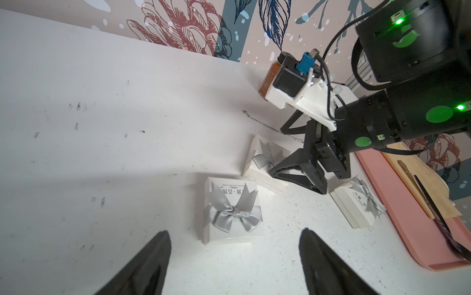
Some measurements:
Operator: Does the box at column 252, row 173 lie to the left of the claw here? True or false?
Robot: false
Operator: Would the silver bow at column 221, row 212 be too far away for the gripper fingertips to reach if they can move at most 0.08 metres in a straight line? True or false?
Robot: true
